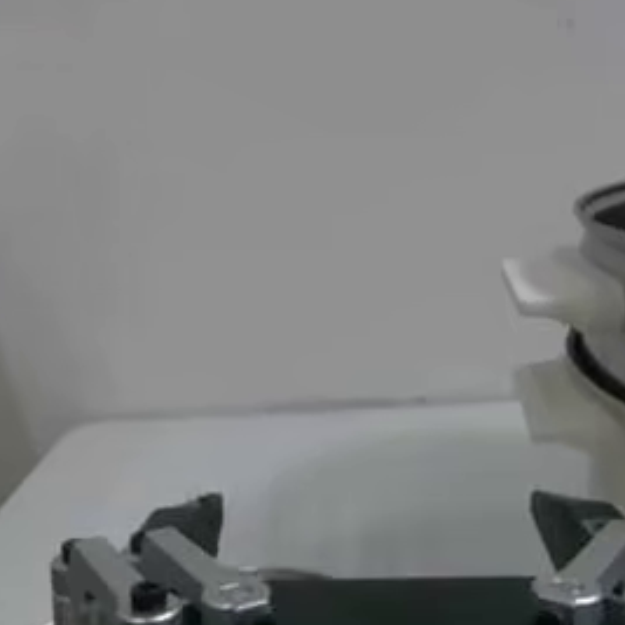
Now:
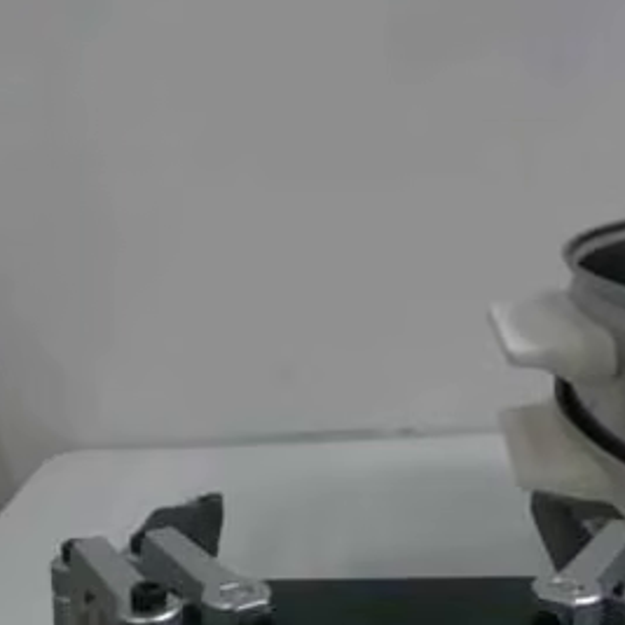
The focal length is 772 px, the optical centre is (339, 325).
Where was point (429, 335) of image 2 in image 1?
[443, 304]
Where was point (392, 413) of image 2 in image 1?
[407, 382]
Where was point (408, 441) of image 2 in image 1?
[423, 409]
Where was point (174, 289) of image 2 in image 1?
[190, 260]
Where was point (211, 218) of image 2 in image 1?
[226, 190]
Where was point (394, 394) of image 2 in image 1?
[409, 363]
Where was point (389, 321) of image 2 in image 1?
[404, 290]
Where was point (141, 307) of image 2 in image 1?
[158, 279]
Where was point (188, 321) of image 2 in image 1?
[204, 293]
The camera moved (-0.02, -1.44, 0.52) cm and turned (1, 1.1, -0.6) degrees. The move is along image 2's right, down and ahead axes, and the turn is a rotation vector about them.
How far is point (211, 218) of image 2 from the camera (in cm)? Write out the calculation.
In image 1: (226, 190)
Lens distortion: small
Without the rotation = (226, 190) rotated by (-1, -1.1, 0.6) degrees = (213, 202)
Shift in y = 202 - 218 = -16 px
Pixels from centre = 202 - 325 = -123 px
Depth = (focal length × move down - pixels from centre × move ahead) / shift = (772 × (-1.44) - (-123) × 0.52) / (-16) = (-1111.68 - (-63.96)) / (-16) = -1047.72 / (-16) = 65.5 cm
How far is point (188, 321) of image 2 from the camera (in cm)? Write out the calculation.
In image 1: (204, 293)
Lens distortion: small
Without the rotation = (204, 293) rotated by (-1, -1.1, 0.6) degrees = (189, 305)
Shift in y = 305 - 321 = -16 px
Pixels from centre = 305 - 325 = -20 px
Depth = (focal length × move down - pixels from centre × move ahead) / shift = (772 × (-1.44) - (-20) × 0.52) / (-16) = (-1111.68 - (-10.4)) / (-16) = -1101.28 / (-16) = 68.8 cm
